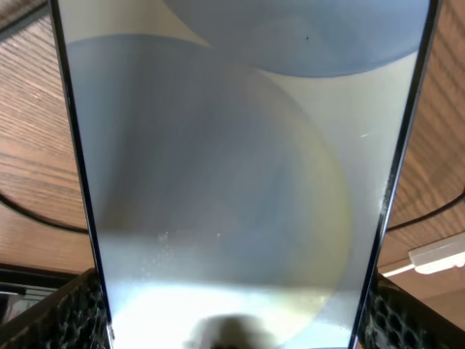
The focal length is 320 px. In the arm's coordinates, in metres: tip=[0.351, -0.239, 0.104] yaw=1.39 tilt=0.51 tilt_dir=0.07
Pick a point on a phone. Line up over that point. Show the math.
Phone: pixel (241, 100)
Going straight down, the gripper lands at: (236, 286)
Error right in the picture ~ 0.005 m
Error up in the picture ~ 0.053 m
Picture right, in the arm's axes = (cos(yaw), sin(yaw)) = (cos(1.39), sin(1.39)) = (0.180, 0.984)
Picture up, in the arm's axes = (-sin(yaw), cos(yaw)) = (-0.984, 0.180)
Move = error right * picture right + error up * picture up = 0.005 * (0.180, 0.984) + 0.053 * (-0.984, 0.180) = (-0.051, 0.014) m
New position = tip + move = (0.351, -0.239) + (-0.051, 0.014) = (0.300, -0.225) m
Distance to move = sqrt((-0.051)**2 + 0.014**2) = 0.053 m
Lined up before the move (within 0.02 m)? 0.053 >= 0.02, so no
